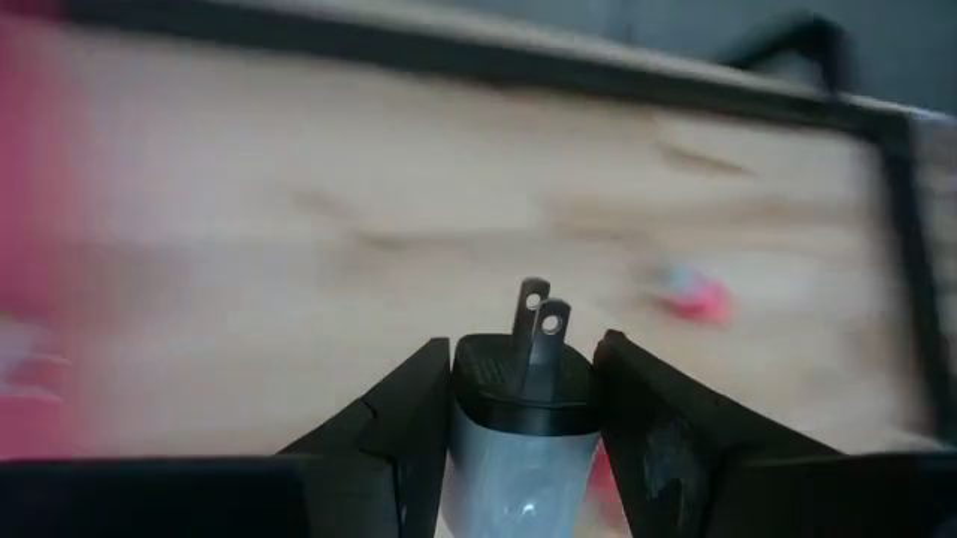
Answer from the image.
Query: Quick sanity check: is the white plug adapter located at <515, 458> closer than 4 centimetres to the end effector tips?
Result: yes
